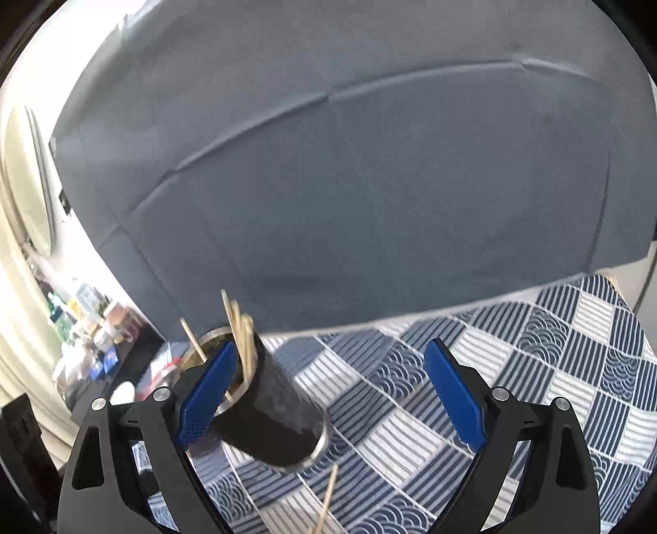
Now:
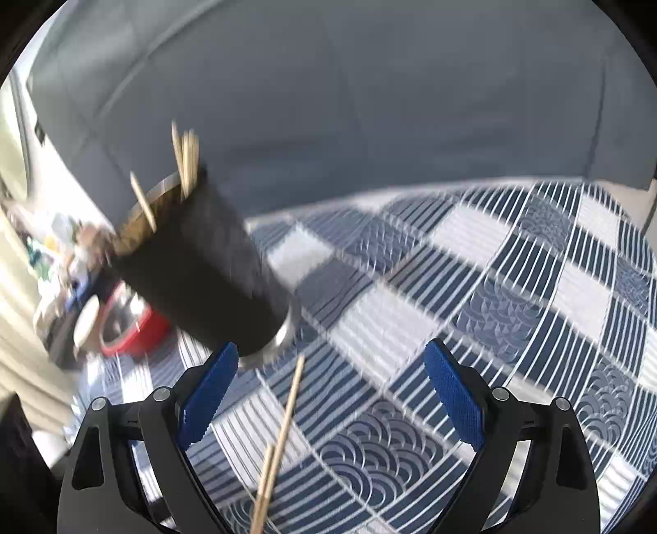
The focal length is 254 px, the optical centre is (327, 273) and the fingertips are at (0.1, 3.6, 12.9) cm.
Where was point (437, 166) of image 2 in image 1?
[451, 290]
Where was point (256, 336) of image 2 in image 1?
[297, 450]
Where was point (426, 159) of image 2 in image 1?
[443, 288]
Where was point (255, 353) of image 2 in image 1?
[296, 463]
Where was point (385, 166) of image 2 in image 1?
[406, 296]
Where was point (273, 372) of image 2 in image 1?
[312, 475]
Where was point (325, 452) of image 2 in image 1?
[354, 531]
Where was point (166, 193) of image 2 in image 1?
[215, 337]
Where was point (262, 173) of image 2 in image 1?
[293, 300]
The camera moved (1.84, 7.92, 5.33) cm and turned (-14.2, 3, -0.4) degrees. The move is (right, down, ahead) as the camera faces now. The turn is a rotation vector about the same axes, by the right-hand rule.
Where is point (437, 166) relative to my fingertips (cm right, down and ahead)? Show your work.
Same point in image 1: (451, 290)
Lens distortion: too large to triangulate
Estimated depth ~ 27.4 cm
Right of the camera ~ 13.7 cm
Down from the camera ~ -13.3 cm
From the fingertips = (right, down, depth) - fingertips = (13.7, -13.3, 27.4) - (0.1, 3.6, 12.9) = (13.6, -16.9, 14.5) cm
Between the fingers? no
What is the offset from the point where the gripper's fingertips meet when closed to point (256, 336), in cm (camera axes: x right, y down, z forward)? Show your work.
Same point in image 1: (297, 450)
Lens distortion: too large to triangulate
Estimated depth ~ 21.0 cm
Right of the camera ~ -6.2 cm
Down from the camera ~ 5.4 cm
From the fingertips = (right, down, depth) - fingertips = (-6.2, 5.4, 21.0) - (0.1, 3.6, 12.9) = (-6.3, 1.8, 8.1) cm
Between the fingers? no
